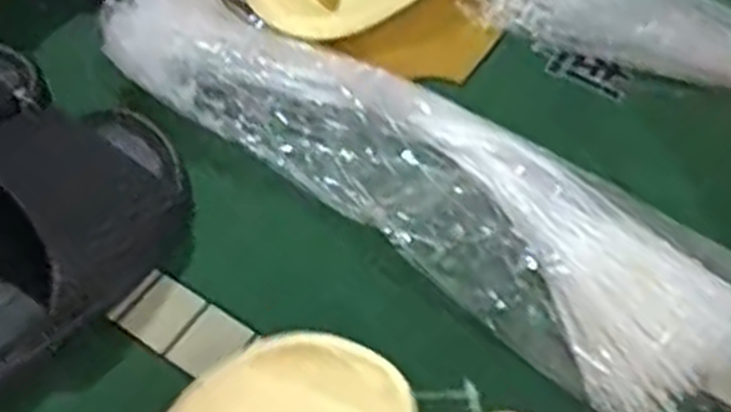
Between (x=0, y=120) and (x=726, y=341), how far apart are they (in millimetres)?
393

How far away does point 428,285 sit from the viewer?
523 millimetres

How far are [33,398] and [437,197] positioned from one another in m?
0.238

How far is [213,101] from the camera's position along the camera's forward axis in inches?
21.95

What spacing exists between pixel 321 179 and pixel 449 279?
0.094 metres

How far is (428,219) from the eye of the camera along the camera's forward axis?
0.530 meters

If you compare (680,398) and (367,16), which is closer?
(680,398)

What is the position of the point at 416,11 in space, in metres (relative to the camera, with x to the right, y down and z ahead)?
(0.036, -0.139, 0.682)

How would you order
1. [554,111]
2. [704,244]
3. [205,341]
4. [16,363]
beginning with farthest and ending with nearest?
[554,111] > [704,244] > [205,341] > [16,363]

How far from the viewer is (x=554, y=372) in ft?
1.648

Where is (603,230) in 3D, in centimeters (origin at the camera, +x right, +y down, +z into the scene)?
(12.2, 1.2, 50.5)

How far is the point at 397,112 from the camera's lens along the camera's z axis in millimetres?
581

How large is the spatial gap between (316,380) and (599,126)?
0.300 meters

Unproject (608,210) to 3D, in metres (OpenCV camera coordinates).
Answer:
(0.127, 0.002, 0.515)

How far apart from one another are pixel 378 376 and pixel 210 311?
3.85 inches

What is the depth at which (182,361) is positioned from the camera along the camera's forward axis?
0.483 metres

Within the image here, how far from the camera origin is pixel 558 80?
0.660 metres

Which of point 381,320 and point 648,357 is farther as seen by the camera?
point 381,320

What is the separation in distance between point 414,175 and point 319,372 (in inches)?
5.58

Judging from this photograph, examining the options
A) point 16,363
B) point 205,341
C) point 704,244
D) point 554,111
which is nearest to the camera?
point 16,363

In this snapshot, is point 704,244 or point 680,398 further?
point 704,244

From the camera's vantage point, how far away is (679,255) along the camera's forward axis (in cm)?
50.3

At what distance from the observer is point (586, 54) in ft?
2.216
